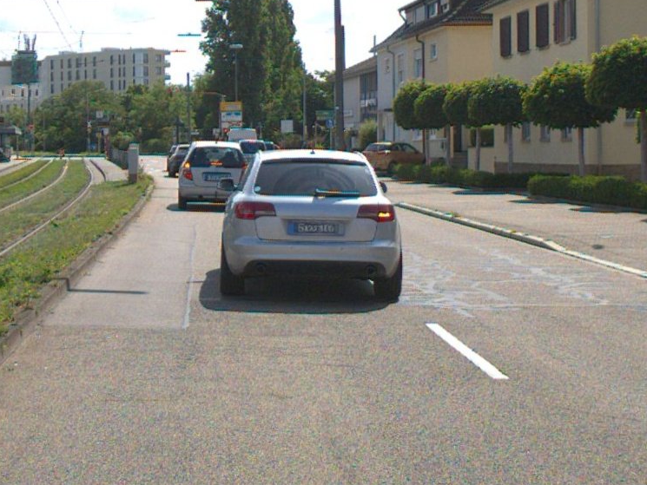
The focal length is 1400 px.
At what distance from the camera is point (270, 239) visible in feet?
43.3

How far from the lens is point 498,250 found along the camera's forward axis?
20937 mm

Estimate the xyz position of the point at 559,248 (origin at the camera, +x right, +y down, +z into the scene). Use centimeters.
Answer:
(361, 7, 2180)

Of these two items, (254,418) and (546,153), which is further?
(546,153)

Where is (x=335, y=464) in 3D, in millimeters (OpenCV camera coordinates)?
(55, 1029, 6929)

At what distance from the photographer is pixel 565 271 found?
18.0m

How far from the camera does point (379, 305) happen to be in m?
13.7

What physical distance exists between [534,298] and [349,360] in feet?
16.0

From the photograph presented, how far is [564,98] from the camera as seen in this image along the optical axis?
3747cm

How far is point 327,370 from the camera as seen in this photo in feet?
31.8

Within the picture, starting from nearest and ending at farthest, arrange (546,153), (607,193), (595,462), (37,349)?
(595,462), (37,349), (607,193), (546,153)

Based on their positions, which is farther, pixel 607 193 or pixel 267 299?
pixel 607 193

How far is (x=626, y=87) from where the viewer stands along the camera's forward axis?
32.8 metres

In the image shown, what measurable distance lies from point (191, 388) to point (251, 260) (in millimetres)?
4467

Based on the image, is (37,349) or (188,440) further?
(37,349)

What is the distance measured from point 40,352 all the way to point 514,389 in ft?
11.6

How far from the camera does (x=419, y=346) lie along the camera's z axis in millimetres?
10975

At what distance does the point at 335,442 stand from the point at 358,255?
234 inches

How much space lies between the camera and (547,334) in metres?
11.8

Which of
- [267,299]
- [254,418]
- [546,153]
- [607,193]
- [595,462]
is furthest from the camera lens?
[546,153]

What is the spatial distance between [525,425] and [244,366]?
8.18 feet

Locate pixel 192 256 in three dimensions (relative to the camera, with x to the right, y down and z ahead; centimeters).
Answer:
(-179, 18, 1909)

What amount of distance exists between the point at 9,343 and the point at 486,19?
57365mm
